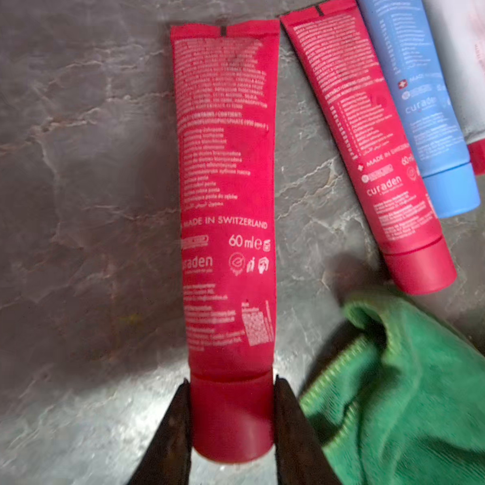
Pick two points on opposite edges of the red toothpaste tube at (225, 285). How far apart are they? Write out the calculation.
Real size ≈ 15.3 cm
Edges: (225, 27), (225, 464)
Size in the image = 464 − 27 = 437 px
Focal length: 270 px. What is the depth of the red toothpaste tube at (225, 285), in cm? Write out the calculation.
Depth = focal length × real size ÷ size in the image = 270 × 15.3 ÷ 437 = 9.5 cm
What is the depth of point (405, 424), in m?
0.138
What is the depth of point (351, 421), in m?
0.140
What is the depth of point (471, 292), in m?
0.179
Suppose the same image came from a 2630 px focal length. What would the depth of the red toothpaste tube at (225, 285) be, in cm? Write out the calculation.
Depth = focal length × real size ÷ size in the image = 2630 × 15.3 ÷ 437 = 92.1 cm
